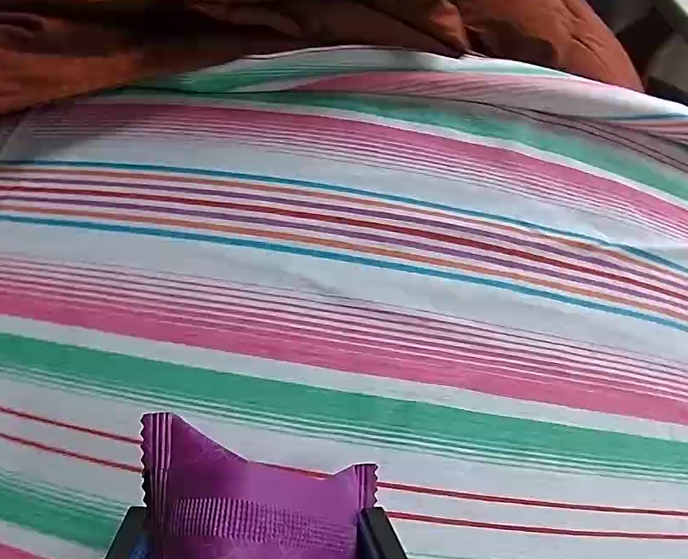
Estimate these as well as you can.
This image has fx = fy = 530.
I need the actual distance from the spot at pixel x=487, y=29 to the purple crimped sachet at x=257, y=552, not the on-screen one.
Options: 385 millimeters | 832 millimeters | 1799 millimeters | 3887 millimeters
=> 385 millimeters
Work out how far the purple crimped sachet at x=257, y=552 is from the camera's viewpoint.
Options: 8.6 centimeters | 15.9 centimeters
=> 8.6 centimeters
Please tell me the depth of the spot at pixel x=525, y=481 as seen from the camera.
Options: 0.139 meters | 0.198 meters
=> 0.139 meters
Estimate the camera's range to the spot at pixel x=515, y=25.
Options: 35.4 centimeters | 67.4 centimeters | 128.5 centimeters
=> 35.4 centimeters
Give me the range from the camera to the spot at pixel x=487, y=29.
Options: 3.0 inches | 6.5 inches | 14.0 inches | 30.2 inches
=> 14.0 inches
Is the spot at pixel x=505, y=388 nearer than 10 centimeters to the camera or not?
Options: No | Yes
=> No
